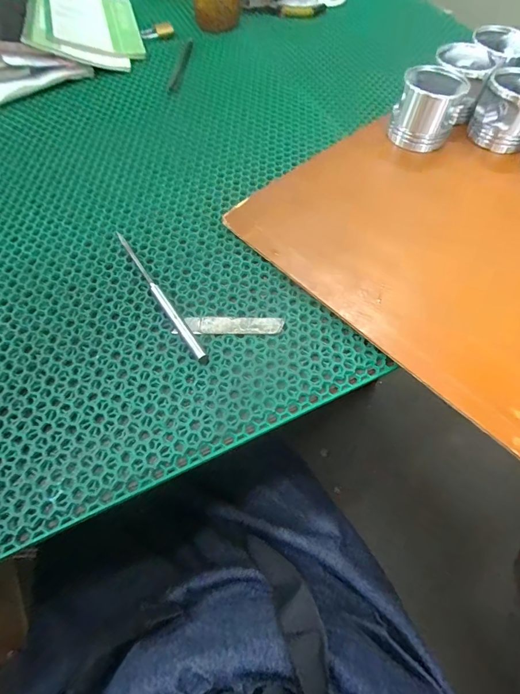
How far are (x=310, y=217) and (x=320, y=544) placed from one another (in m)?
0.353

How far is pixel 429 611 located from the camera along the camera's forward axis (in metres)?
0.874

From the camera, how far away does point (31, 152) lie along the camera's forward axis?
47.5 cm

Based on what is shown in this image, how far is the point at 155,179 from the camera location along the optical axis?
0.439 meters

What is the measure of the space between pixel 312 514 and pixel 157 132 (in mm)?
515

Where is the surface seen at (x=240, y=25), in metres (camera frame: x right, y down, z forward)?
(-0.033, -0.548, 0.625)

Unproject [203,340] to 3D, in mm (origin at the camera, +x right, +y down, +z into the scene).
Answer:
(-53, -6, 347)

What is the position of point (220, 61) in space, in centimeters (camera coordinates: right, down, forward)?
(-6.2, -45.2, 58.0)

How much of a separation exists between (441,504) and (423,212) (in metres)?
0.769

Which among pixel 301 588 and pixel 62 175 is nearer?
pixel 301 588

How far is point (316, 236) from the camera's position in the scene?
39.4 cm

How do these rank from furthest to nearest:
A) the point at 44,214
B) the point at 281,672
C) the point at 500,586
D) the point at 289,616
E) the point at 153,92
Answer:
1. the point at 500,586
2. the point at 153,92
3. the point at 44,214
4. the point at 289,616
5. the point at 281,672

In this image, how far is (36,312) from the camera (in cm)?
35.1

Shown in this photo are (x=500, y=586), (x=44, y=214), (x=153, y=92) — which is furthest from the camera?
(x=500, y=586)

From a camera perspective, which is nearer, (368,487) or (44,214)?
(44,214)

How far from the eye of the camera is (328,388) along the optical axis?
32.8 cm

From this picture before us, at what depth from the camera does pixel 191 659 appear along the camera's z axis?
277 mm

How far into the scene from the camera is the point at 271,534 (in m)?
0.384

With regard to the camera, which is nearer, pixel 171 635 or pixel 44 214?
pixel 171 635

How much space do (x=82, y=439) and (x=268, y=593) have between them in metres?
0.221

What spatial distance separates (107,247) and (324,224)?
237mm

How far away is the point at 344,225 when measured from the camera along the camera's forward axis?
0.409 meters

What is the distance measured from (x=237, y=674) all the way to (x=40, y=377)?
0.281m
